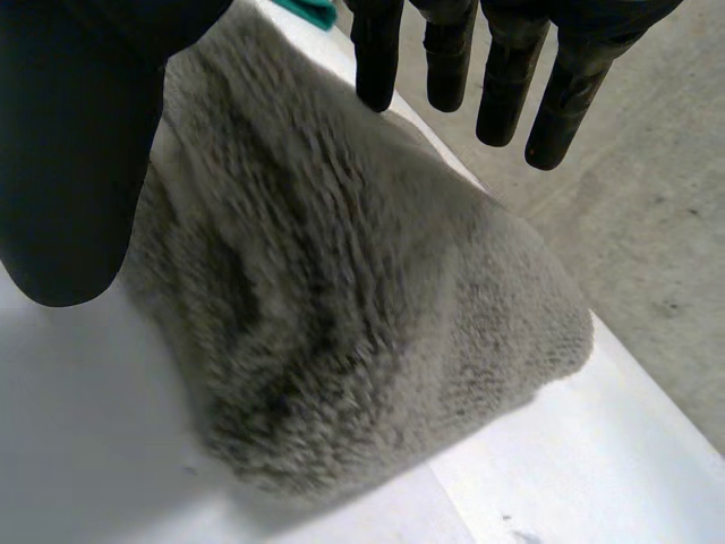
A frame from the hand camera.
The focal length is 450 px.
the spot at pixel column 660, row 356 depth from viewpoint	562 millimetres.
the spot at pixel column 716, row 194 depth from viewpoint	532 millimetres.
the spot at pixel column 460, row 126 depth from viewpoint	719 millimetres.
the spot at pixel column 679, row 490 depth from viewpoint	312 millimetres.
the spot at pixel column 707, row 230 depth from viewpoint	537 millimetres.
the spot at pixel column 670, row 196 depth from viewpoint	558 millimetres.
